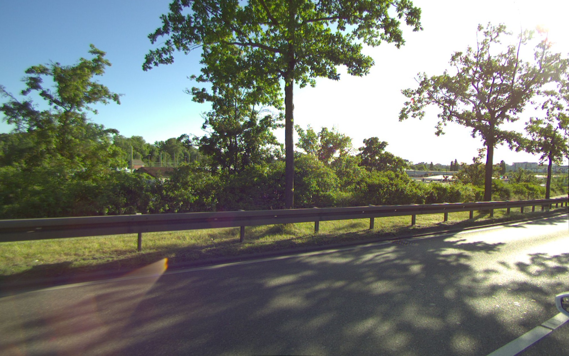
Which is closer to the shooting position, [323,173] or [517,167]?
[323,173]

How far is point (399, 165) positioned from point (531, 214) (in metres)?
11.2

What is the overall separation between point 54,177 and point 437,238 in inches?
444

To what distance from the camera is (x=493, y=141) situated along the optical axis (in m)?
12.8

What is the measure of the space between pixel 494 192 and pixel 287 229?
24.1 meters

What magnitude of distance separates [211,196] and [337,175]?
26.0 feet

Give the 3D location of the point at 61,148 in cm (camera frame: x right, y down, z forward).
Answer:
(-981, -134, 1270)

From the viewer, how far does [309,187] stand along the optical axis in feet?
38.4

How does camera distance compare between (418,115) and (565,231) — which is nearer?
(565,231)

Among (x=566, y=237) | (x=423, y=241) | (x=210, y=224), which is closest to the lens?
(x=210, y=224)

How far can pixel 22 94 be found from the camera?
11855 mm

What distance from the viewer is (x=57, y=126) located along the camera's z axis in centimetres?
1211

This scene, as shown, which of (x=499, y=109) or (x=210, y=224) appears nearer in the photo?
(x=210, y=224)

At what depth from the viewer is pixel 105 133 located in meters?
13.7

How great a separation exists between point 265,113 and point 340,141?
5.23 meters

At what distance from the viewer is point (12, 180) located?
28.3 feet

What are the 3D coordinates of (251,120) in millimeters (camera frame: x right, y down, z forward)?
(-1498, -2463, 12551)

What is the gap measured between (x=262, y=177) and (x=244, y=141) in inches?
86.4

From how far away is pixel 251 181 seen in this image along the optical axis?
1233cm

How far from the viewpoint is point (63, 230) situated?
4413 mm

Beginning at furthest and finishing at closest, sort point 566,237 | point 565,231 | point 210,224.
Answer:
1. point 565,231
2. point 566,237
3. point 210,224

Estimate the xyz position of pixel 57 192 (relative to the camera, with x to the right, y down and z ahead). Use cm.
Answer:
(-722, 36, 917)

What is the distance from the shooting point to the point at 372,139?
24213 millimetres
